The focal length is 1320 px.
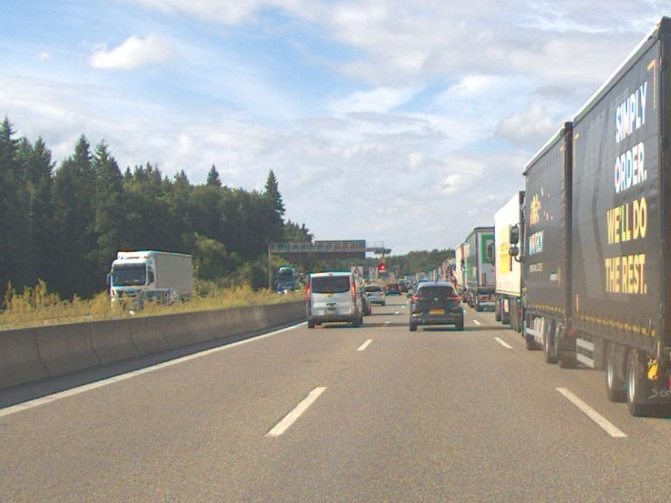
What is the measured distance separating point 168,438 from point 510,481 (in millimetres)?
4381

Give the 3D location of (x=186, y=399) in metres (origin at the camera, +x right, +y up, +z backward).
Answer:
(-2.01, -1.91, -18.15)

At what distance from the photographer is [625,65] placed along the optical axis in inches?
506

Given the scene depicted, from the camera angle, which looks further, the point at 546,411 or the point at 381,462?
the point at 546,411

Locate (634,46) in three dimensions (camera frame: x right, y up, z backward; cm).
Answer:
(293, 192, -1275)

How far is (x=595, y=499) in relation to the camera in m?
9.44

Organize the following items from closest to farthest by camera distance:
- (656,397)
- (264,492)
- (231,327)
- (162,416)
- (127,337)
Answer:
(264,492) → (656,397) → (162,416) → (127,337) → (231,327)

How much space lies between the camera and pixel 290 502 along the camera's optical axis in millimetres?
9454

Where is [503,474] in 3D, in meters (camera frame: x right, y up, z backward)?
(1.39, -1.75, -10.79)

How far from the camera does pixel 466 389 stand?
62.4 ft

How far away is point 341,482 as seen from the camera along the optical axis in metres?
10.2

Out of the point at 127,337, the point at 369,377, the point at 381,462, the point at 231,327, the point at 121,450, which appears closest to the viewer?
the point at 381,462

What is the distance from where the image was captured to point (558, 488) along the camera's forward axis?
32.5 feet

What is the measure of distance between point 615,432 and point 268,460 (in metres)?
3.65

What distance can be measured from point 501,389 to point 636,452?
7.11 m

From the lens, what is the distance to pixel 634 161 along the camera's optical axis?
12748mm

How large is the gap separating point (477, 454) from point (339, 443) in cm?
156

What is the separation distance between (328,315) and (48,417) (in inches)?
1275

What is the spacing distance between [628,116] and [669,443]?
418 cm

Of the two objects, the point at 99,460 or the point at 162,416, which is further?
the point at 162,416

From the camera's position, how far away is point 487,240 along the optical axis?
64.5 meters

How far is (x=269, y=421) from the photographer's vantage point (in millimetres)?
14941

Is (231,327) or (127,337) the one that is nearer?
(127,337)
